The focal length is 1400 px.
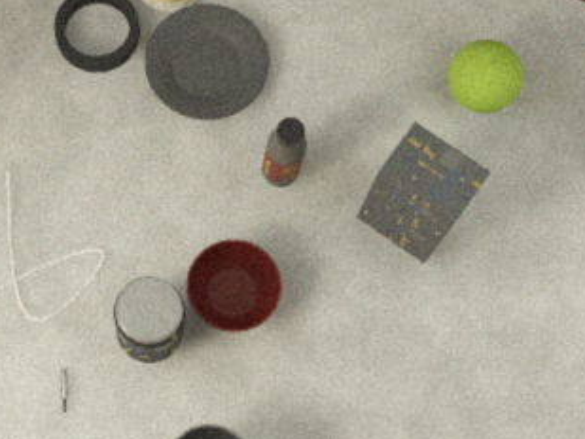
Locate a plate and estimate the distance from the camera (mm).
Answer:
[207, 61], 1618 mm

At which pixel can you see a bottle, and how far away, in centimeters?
(284, 152), 148.6 centimeters

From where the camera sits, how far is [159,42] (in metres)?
1.610

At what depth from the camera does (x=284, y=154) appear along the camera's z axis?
148.8 centimetres

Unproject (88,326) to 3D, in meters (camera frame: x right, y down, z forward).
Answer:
(-0.225, 0.118, 1.524)

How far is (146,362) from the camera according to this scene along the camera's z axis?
150.7cm

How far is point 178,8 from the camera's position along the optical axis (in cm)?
162.3

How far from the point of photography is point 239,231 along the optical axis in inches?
61.78

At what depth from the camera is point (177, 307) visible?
1420mm

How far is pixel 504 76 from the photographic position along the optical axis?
156.9cm

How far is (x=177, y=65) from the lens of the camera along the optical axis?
1613 mm
